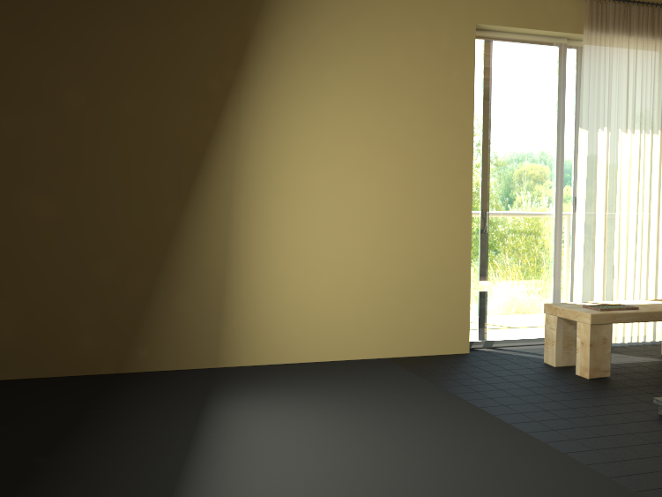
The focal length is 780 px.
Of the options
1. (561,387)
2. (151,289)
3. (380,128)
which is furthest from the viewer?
(380,128)

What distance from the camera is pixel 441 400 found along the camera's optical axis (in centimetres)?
420

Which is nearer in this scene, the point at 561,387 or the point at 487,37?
the point at 561,387

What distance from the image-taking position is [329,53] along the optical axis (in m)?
5.09

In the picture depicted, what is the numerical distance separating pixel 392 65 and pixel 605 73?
5.49 ft

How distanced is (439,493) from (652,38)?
4347 mm

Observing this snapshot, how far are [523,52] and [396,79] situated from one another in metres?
1.13

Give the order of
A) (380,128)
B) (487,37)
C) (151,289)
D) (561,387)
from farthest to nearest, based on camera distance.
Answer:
1. (487,37)
2. (380,128)
3. (151,289)
4. (561,387)

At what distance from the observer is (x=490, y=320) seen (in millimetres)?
5747

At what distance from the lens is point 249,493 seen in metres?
2.87

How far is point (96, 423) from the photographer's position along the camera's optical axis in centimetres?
376

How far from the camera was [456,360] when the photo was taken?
5.26 metres

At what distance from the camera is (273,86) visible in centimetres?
499

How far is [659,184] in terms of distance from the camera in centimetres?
587

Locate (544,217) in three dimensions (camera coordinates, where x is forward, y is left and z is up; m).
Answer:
(5.83, -1.61, 0.23)

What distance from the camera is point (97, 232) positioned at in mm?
4737

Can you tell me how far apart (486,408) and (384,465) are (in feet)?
3.46

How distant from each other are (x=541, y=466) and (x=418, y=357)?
7.26ft

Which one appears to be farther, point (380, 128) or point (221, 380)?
point (380, 128)

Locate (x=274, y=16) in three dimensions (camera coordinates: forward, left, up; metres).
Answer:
(4.96, 0.36, 1.47)

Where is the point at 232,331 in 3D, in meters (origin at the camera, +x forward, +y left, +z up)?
(5.01, 0.63, -0.53)

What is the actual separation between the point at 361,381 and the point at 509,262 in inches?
69.0
